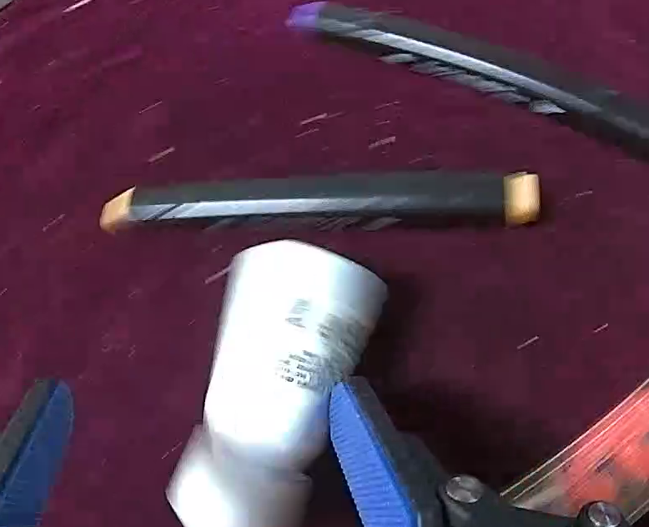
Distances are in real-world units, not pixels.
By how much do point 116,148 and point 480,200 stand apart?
0.155 metres

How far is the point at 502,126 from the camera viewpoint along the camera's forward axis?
6.09 inches

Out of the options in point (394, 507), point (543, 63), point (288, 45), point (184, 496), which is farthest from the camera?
point (288, 45)

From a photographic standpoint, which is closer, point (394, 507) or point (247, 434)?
point (394, 507)

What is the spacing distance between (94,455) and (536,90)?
0.624 feet

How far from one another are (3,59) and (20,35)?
2.1 centimetres

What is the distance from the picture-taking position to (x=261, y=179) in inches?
6.40

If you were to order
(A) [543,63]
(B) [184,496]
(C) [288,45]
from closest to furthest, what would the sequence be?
1. (B) [184,496]
2. (A) [543,63]
3. (C) [288,45]

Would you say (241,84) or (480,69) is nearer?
(480,69)

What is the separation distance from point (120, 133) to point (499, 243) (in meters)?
0.164

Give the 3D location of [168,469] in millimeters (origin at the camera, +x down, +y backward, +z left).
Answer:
(67, -151, 47)

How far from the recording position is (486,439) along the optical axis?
0.127 m

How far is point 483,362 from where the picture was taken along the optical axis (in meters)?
0.134

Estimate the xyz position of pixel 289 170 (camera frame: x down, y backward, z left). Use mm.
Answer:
(-32, -175, 12)

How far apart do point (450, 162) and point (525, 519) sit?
10.9 centimetres

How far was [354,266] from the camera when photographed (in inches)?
5.01

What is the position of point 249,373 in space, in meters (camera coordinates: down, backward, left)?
(0.026, -0.119, 0.017)

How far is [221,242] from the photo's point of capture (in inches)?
6.84

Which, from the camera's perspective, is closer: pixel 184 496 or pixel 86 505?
pixel 184 496

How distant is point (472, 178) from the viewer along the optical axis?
0.142m

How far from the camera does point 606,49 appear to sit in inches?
5.90

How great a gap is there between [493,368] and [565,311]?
2.6 centimetres

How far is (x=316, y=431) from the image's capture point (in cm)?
12.0
